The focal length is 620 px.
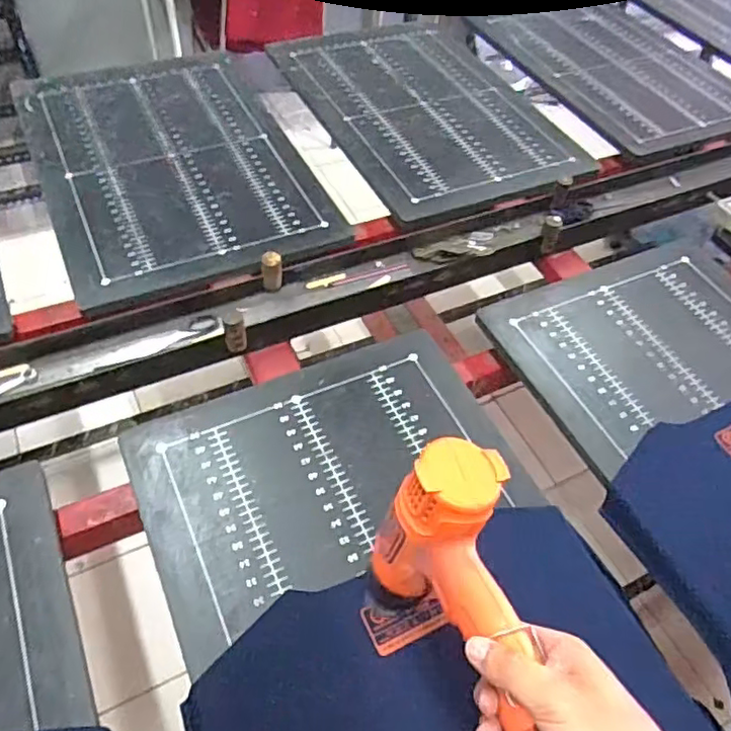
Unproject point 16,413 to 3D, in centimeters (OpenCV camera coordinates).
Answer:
(-40.1, 5.5, 71.5)

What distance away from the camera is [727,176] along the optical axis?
109.0 centimetres

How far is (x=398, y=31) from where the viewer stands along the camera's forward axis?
4.671 ft

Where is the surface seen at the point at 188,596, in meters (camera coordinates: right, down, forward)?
(-0.169, 0.221, 0.594)

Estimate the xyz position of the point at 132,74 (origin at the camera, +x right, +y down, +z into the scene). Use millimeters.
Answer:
(-453, -565, 1206)

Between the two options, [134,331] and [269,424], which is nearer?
[269,424]

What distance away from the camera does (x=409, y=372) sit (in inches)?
30.81

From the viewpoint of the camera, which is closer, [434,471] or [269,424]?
[434,471]

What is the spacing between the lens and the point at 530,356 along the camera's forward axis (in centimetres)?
81.7

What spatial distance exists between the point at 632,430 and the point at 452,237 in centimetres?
38.7

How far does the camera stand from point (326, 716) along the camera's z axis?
556 mm

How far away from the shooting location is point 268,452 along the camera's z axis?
2.294 ft

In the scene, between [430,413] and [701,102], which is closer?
[430,413]

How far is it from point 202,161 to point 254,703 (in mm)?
819

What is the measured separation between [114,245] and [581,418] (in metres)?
0.677

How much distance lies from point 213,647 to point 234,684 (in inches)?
1.48

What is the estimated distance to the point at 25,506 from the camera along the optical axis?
63.8cm

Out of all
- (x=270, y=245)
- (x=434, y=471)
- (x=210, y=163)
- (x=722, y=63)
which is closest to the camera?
(x=434, y=471)

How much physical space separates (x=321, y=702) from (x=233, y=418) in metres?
0.313

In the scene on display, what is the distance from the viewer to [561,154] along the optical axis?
3.727ft

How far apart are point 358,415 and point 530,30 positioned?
122.6cm

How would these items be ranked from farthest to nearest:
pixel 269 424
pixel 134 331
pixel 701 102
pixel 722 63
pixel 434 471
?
pixel 722 63 > pixel 701 102 > pixel 134 331 > pixel 269 424 > pixel 434 471

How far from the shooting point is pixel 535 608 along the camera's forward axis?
66.5 cm
